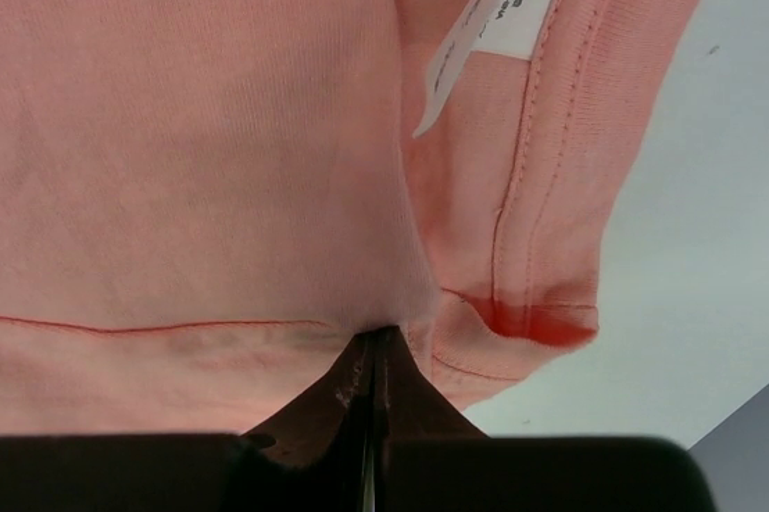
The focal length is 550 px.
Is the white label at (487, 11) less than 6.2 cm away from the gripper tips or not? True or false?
False.
